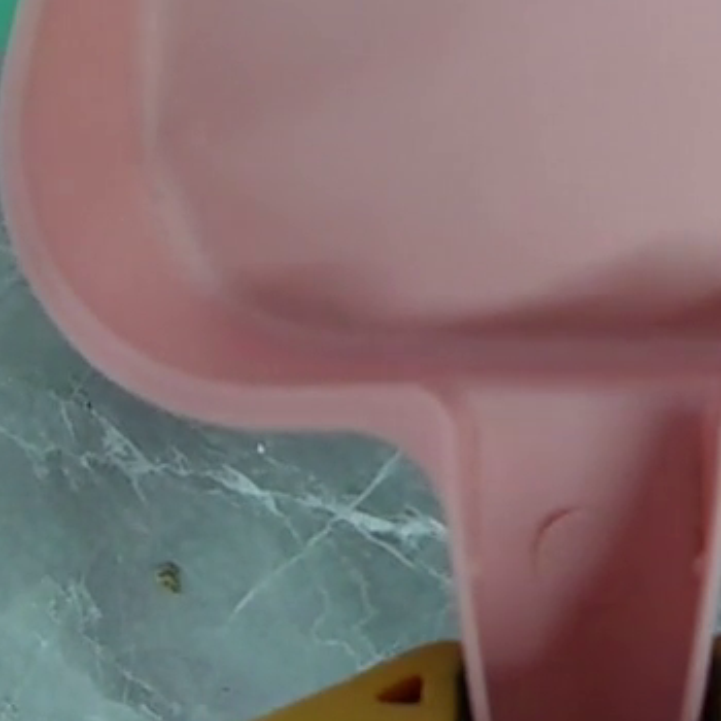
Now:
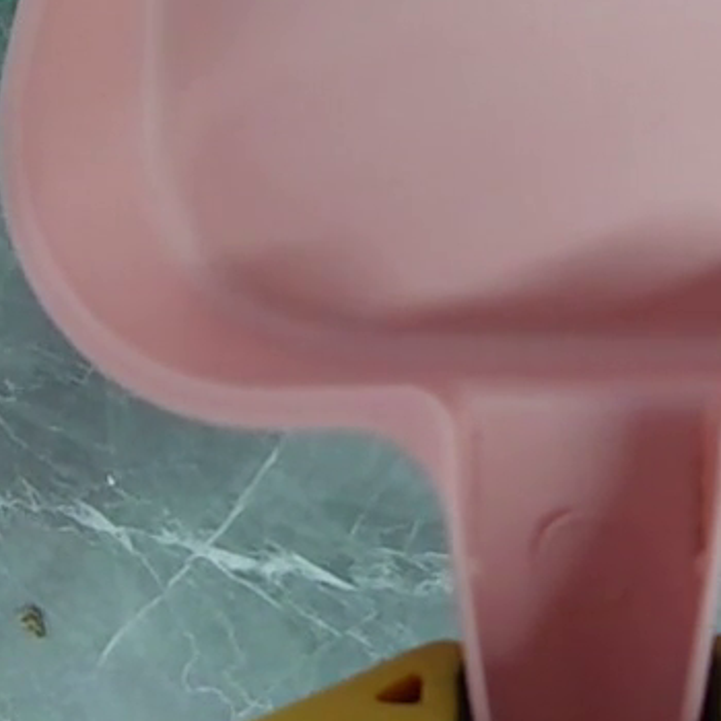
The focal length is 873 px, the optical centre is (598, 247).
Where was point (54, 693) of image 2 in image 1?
[181, 645]
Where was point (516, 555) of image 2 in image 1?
moved
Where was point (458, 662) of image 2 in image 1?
on the gripper
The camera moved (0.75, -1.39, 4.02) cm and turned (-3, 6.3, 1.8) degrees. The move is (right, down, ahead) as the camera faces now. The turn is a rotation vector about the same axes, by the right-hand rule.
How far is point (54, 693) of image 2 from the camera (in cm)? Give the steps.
Same point in image 1: (181, 645)
Lens distortion: too large to triangulate
Depth by eye ≈ 22.9 cm
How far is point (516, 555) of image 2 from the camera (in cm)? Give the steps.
Same point in image 1: it moved, so can't triangulate
Depth by eye ≈ 7.3 cm
